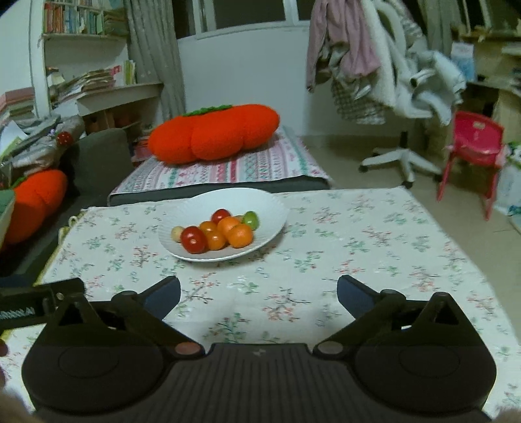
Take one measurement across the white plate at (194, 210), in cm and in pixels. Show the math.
Physical size ≈ 20.6 cm
Edges: (159, 240), (286, 208)
Apparent size = √((286 − 159)² + (240 − 208)²) = 131 px
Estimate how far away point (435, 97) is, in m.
0.878
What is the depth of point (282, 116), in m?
1.830
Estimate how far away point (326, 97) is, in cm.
169.1
